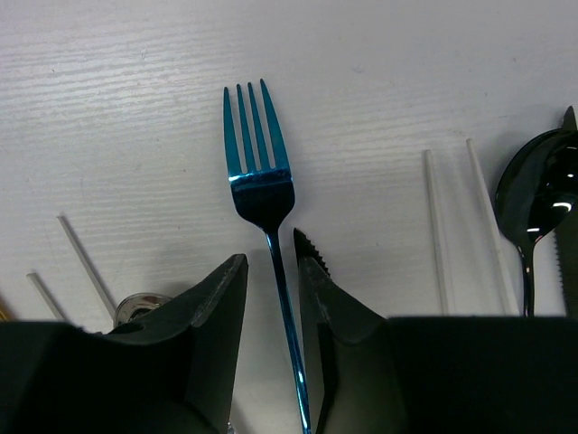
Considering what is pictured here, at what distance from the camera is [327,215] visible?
15.4 cm

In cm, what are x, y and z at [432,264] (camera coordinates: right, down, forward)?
(6.8, 1.9, 16.3)

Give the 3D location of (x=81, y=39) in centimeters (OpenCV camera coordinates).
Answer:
(-7.8, -7.0, 13.4)

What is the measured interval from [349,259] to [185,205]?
7.6 cm

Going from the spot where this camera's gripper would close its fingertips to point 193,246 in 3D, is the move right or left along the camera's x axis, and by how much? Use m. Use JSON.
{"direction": "left", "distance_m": 0.034}

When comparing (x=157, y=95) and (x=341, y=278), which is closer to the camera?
(x=157, y=95)

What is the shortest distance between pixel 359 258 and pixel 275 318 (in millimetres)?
48

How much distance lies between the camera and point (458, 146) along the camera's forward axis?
15.2 cm

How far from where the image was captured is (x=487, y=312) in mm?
170

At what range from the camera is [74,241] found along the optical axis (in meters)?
0.15

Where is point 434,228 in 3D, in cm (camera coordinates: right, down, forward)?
(6.7, 0.3, 15.9)

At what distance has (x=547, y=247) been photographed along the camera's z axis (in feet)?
0.54

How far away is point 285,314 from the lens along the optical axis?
160 mm

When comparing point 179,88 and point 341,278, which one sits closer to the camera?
point 179,88

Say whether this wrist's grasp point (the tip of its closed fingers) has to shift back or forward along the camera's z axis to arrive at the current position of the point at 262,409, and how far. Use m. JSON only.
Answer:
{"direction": "forward", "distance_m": 0.023}

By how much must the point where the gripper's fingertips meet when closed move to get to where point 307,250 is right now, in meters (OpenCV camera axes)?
(0.015, -0.005, 0.005)

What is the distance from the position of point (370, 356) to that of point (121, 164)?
137 mm

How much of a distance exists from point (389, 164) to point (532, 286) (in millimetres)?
93

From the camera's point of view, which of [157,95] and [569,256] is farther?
[569,256]

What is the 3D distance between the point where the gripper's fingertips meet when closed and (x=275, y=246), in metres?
0.007

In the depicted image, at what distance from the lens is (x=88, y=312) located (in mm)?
156

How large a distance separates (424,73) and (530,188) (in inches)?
2.49

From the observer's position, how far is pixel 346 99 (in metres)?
0.14

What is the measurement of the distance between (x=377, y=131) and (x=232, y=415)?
150 millimetres

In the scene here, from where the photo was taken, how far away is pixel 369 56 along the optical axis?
142 mm
